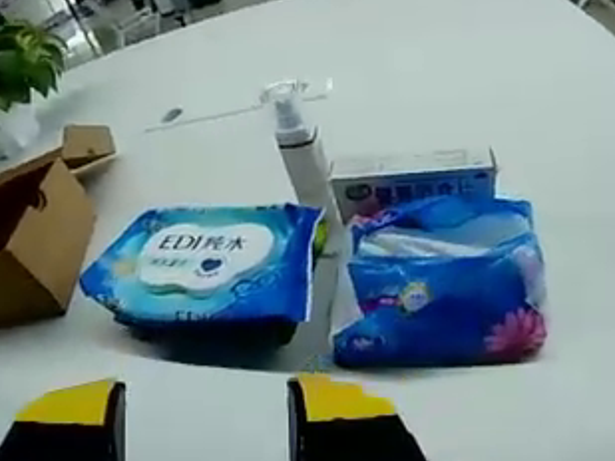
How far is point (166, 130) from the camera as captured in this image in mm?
576

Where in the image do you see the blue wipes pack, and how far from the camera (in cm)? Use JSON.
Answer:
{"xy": [207, 267], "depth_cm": 28.7}

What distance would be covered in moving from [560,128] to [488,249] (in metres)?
0.238

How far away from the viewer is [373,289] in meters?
0.239

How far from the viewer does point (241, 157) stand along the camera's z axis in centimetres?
46.5

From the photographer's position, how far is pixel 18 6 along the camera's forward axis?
4.245 m

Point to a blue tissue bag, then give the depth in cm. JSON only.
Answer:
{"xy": [442, 283], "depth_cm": 21.8}

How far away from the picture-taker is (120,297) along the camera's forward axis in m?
0.284

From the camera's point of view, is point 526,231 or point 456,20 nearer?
point 526,231

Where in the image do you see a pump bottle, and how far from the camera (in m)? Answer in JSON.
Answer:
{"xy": [299, 142], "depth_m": 0.297}

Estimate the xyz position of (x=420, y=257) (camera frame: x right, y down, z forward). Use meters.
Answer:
(0.064, 0.015, 0.229)

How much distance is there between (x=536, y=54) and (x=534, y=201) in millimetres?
280

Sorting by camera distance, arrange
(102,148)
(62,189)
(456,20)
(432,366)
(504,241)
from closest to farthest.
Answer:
(504,241) → (432,366) → (62,189) → (102,148) → (456,20)

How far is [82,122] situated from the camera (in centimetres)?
73.5

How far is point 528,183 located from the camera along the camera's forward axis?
12.79 inches

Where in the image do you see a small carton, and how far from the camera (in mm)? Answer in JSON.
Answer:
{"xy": [418, 183], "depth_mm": 278}

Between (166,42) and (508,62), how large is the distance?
0.862 meters

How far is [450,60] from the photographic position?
50.2 cm

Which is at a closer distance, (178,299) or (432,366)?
(432,366)

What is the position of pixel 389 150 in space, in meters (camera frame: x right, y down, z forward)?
(0.082, -0.077, 0.404)

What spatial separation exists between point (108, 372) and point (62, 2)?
6.215m
